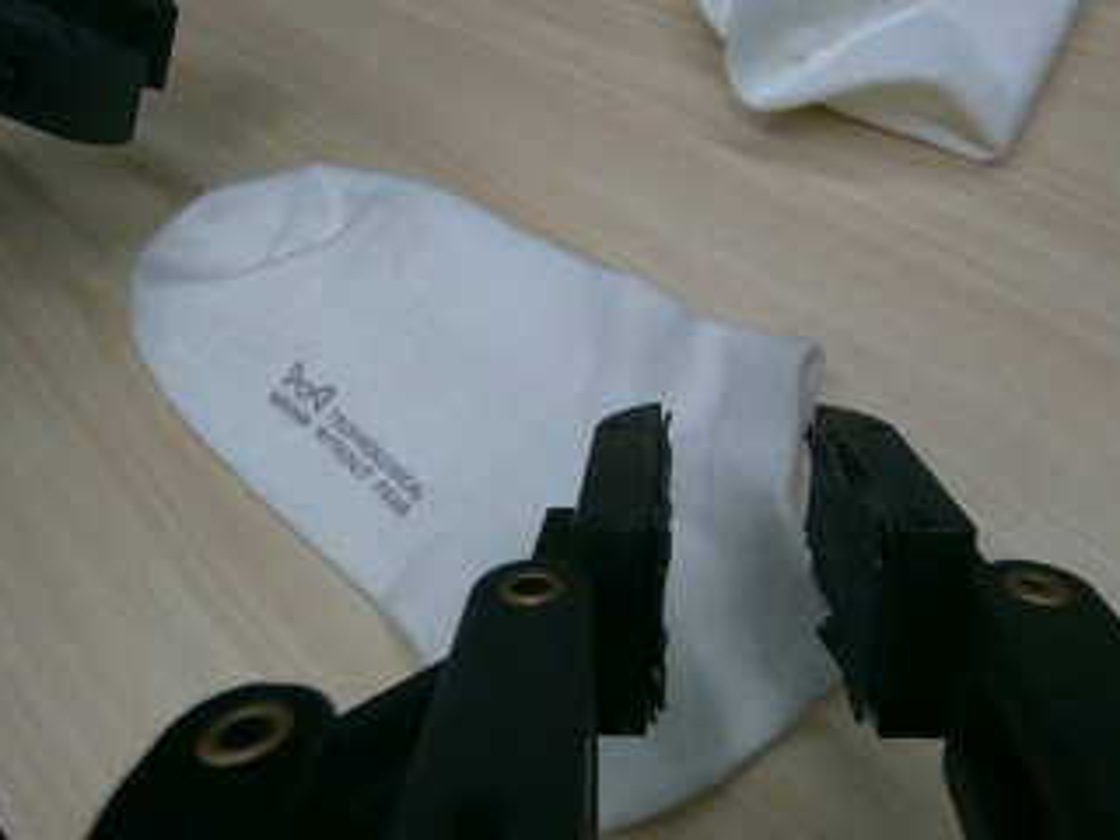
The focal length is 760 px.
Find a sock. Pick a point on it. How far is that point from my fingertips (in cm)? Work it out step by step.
Where the fingertips would meet: at (730, 463), depth ≈ 11.2 cm
Sock: at (397, 355), depth ≈ 16.2 cm
Ahead = object depth − fingertip depth = 16.2 − 11.2 = 5.0 cm
Right of the fingertips ≈ -6.7 cm
Down from the fingertips ≈ -2.0 cm
Straight-line distance = √(ahead² + right² + down²) = √(5.0² + (-6.7)² + (-2.0)²) = 8.6 cm
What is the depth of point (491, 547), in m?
0.14
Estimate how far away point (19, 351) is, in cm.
17.4
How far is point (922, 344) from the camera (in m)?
0.15
